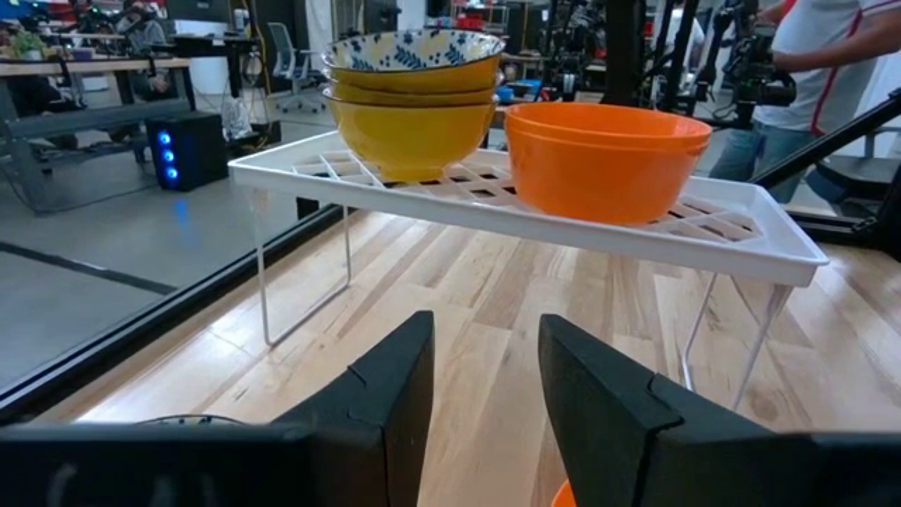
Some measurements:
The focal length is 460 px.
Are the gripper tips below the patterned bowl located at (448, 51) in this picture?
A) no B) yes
B) yes
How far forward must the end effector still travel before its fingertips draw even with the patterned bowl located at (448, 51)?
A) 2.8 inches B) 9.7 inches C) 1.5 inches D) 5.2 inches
B) 9.7 inches
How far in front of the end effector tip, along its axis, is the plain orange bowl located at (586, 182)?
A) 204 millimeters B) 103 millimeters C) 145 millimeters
C) 145 millimeters
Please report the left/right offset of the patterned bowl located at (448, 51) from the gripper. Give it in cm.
1.5 centimeters left
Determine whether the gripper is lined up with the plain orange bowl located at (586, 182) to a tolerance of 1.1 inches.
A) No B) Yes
A) No
